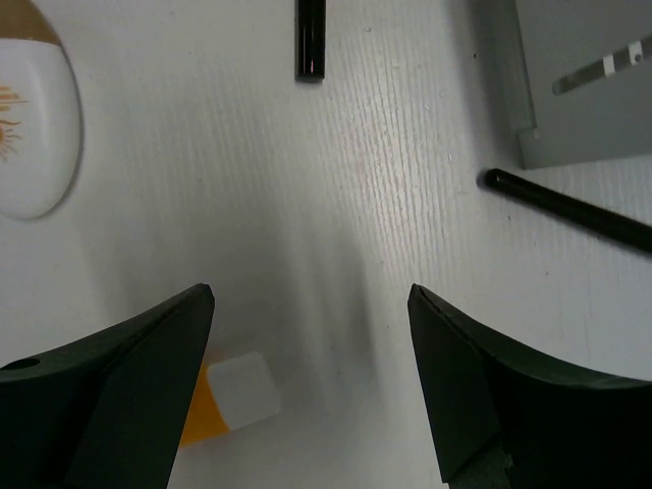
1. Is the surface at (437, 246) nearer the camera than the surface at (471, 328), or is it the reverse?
surface at (471, 328)
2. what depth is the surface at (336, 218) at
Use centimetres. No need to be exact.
20
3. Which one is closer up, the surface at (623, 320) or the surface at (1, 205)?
surface at (1, 205)
